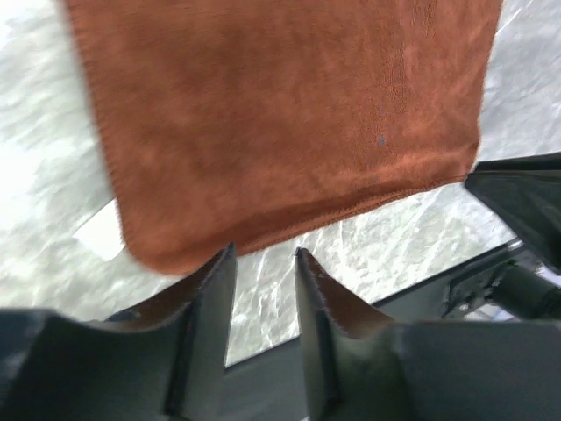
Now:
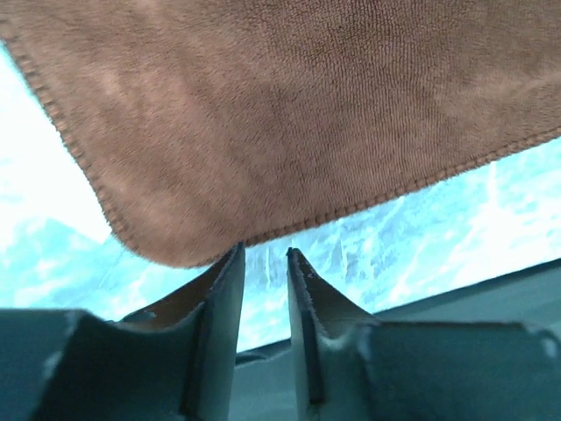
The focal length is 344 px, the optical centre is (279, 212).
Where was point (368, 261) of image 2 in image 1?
[274, 305]
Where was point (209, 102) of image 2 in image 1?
[190, 212]
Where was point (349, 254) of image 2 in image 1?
[262, 300]
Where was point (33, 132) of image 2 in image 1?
[83, 228]
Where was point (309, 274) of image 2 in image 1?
on the gripper
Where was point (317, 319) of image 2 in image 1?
on the gripper
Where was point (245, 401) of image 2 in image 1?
out of view
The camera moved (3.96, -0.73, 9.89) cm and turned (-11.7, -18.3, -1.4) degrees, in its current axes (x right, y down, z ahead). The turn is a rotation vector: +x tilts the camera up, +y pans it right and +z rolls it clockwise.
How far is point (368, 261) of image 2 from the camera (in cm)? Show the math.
Same point in image 1: (274, 305)
Lens distortion: small
Corrected for the turn = (274, 305) rotated by (11.7, 18.3, 1.4) degrees = (384, 236)
Disparity in y = 236 - 261 = -25 px
Pixels from centre = 236 - 212 = 24 px
Depth = (focal length · move down - pixels from centre · move ahead) / disparity = (344 · (-0.73) - 24 · 9.89) / (-25) = (-251.12 - 237.36) / (-25) = -488.48 / (-25) = 19.5 cm
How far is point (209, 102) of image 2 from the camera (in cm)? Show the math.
Same point in image 1: (190, 212)
Lens distortion: small
Corrected for the turn = (190, 212) rotated by (11.7, 18.3, 1.4) degrees = (302, 140)
Disparity in x = 302 - 209 = 93 px
Pixels from centre = 302 - 279 = 23 px
Depth = (focal length · move right - pixels from centre · move ahead) / disparity = (344 · 3.96 - 23 · 9.89) / 93 = (1362.24 - 227.47) / 93 = 1134.77 / 93 = 12.2 cm
